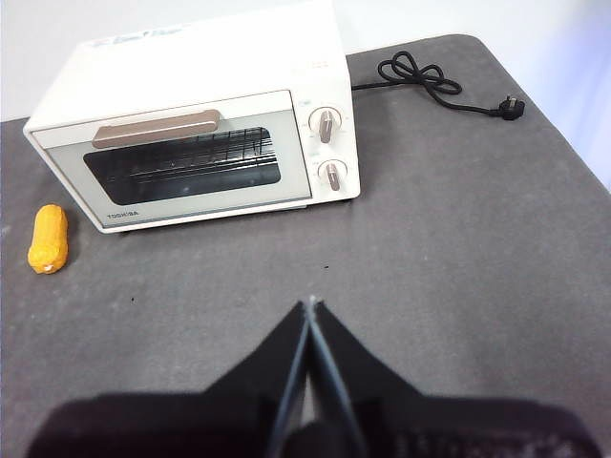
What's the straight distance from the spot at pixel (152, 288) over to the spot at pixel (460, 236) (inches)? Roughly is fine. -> About 16 in.
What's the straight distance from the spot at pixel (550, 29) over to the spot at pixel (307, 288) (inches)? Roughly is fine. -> About 31 in.
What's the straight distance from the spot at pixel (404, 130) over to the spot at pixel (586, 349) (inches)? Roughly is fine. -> About 16 in.
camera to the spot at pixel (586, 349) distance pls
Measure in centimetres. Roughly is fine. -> About 42 cm from the camera.
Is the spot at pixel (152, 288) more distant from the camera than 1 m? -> No
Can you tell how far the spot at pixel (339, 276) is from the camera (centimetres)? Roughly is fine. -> Maybe 53 cm.
